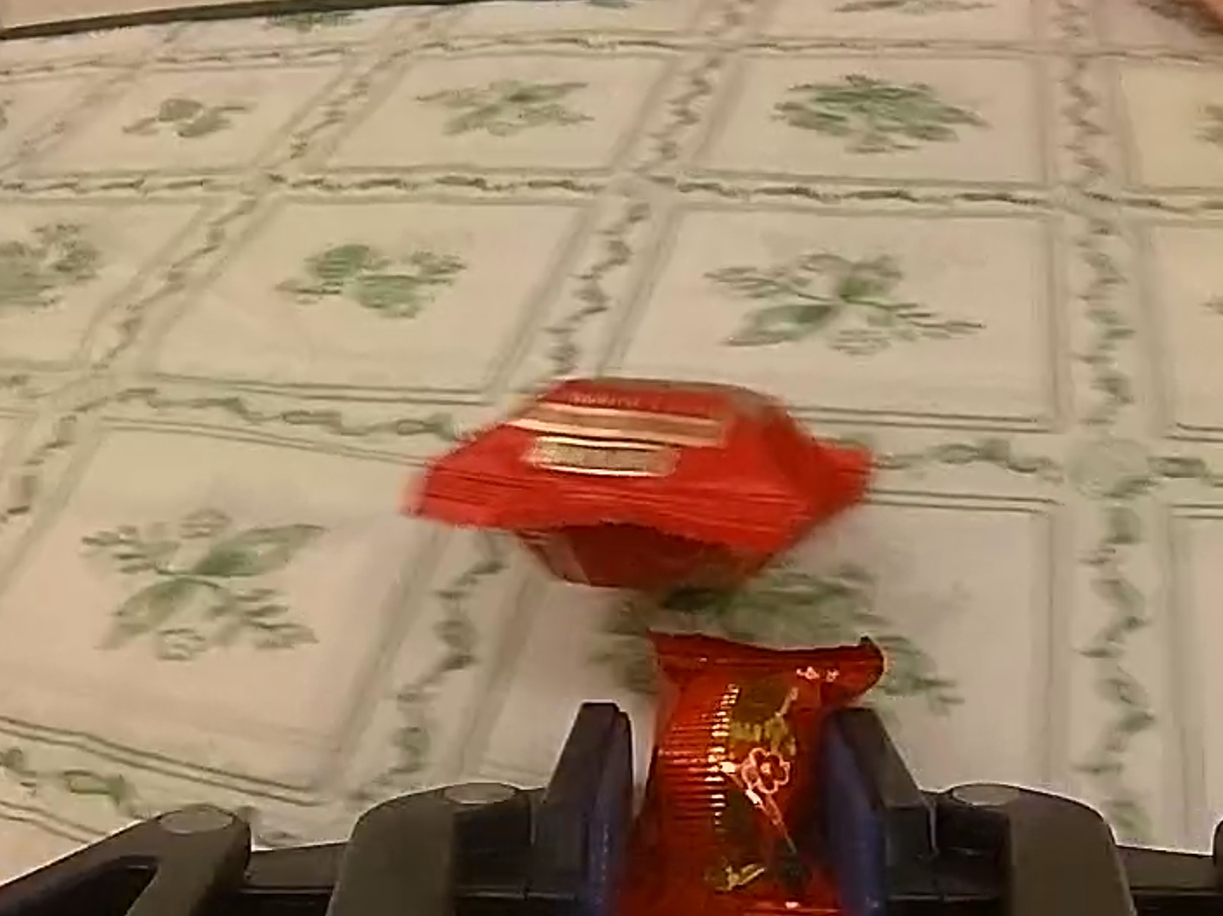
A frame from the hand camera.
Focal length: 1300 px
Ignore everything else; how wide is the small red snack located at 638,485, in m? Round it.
0.03
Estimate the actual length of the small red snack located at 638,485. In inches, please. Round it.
2
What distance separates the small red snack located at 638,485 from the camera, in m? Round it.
0.17
